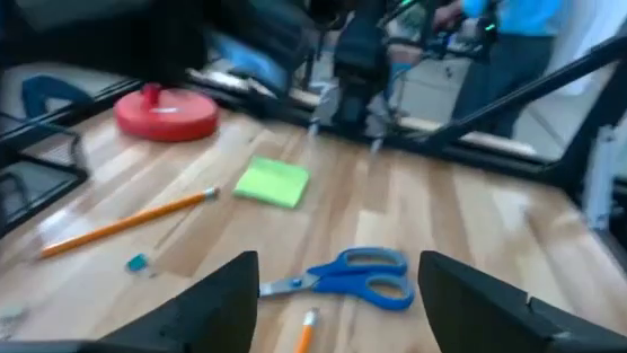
Checking alignment with the pencil located at (187, 202): does the arm go left or right?
=> left
Estimate the camera's range to the pencil located at (187, 202).
=> approx. 399 mm
How far ahead of the fingertips is the scissors located at (345, 276), measured along the gripper's pointing direction?
=> approx. 196 mm
